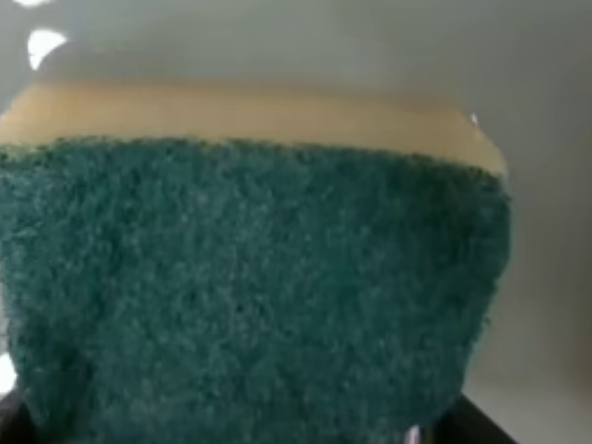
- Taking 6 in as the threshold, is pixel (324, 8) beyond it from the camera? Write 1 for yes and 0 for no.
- 0
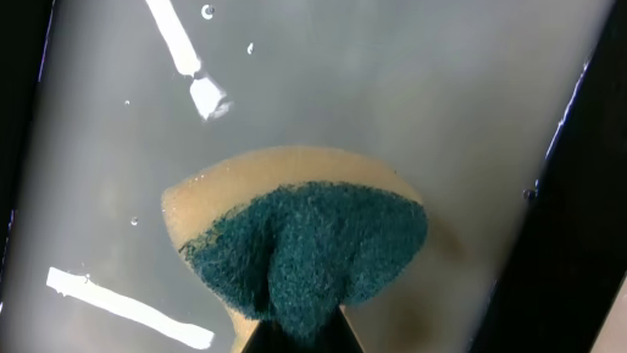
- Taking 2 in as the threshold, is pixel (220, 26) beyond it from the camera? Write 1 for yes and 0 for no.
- 1
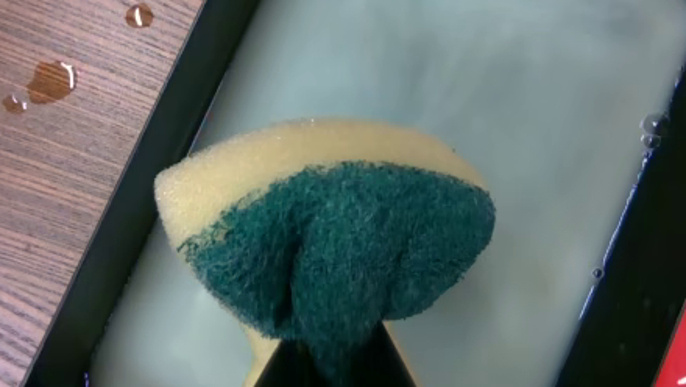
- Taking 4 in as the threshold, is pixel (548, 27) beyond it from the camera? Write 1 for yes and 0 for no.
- 1
